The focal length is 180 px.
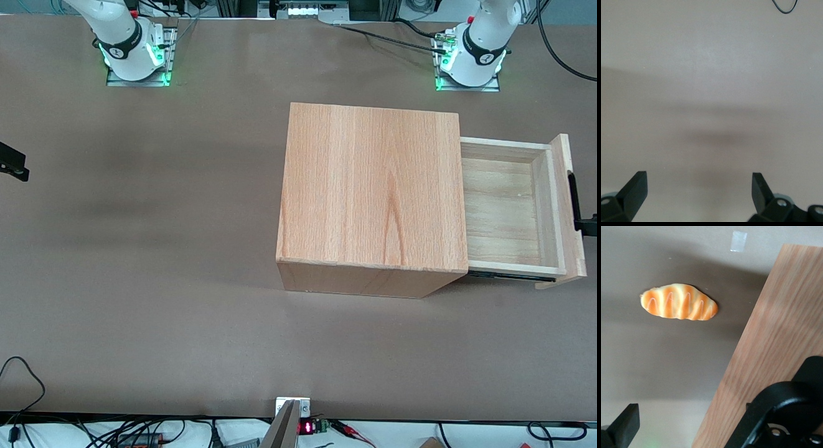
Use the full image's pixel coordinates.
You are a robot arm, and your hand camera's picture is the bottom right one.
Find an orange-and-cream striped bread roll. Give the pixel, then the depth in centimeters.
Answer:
(678, 302), 29.3 centimeters

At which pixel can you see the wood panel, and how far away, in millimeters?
(785, 332), 135 millimeters

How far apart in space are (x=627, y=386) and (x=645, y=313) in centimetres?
18.5

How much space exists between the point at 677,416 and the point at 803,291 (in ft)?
1.55

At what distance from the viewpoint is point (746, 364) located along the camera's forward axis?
0.17 meters

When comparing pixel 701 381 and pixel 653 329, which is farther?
pixel 701 381

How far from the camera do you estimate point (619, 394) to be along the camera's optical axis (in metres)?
0.40

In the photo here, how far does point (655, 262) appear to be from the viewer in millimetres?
287

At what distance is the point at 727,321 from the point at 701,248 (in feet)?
0.49

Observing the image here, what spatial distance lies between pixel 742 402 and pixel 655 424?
15.96 inches

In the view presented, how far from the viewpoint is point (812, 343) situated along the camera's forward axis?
115 mm

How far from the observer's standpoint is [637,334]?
0.34m

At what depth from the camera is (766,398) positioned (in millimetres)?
116

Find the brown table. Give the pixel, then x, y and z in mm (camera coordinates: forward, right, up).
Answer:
(786, 318), at (137, 55, 14)

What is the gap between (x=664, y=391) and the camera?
0.43 meters

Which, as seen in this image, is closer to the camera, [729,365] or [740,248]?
[729,365]

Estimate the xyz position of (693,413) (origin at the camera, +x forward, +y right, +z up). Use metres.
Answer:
(0.501, -0.052, -0.217)

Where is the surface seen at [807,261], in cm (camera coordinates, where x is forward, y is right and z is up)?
(12.7, 6.6, 5.2)

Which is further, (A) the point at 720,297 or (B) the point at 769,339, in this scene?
(A) the point at 720,297

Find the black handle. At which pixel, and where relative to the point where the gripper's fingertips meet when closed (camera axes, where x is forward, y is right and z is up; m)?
(814, 383), offset (-0.053, 0.080, 0.027)

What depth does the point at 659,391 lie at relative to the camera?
426 millimetres
